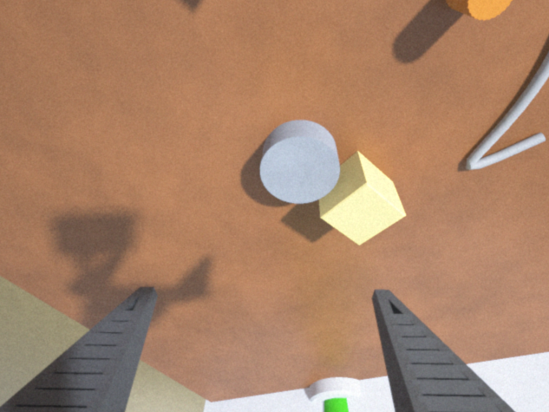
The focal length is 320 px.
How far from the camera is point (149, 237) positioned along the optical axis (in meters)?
0.278

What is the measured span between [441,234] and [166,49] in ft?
0.787

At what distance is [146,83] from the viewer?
0.191m

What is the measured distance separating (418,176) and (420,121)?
4.2 cm

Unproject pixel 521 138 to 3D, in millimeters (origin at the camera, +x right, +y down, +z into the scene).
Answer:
(157, -43, 200)

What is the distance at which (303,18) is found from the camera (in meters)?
0.164

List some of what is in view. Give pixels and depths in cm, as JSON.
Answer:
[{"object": "cylinder", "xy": [299, 162], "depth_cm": 19.4}, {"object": "block", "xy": [361, 200], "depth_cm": 19.1}]

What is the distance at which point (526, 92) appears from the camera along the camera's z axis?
0.583 ft

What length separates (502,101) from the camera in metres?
0.186

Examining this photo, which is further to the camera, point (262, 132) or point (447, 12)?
point (262, 132)

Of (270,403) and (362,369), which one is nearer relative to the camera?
(362,369)

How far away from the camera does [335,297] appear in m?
0.321

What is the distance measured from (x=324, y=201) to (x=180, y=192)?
0.111m

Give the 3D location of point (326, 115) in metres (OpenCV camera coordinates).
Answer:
(0.033, -0.057, 0.198)

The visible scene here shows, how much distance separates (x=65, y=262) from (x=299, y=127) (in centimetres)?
26.9

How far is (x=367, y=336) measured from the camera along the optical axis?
1.199ft

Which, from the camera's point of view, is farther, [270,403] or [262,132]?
[270,403]

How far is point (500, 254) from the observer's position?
26.8 centimetres
